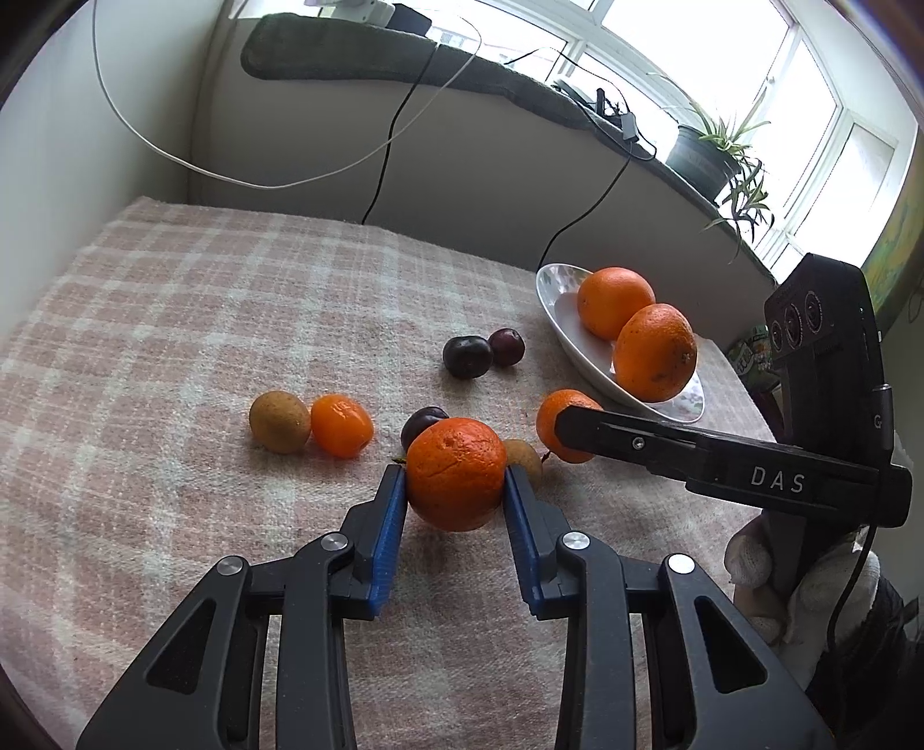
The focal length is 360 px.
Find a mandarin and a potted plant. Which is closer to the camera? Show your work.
Mandarin: at (455, 472), depth ≈ 10.7 cm
Potted plant: at (710, 150), depth ≈ 39.6 cm
Comparison: 10.7 < 39.6
Closer to the camera: mandarin
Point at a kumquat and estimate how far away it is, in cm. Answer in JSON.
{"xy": [341, 426], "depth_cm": 13.7}
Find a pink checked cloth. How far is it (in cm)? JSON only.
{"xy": [172, 345], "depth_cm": 13.9}
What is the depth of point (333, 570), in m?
0.071
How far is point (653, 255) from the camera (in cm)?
50.1
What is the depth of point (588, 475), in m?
0.191
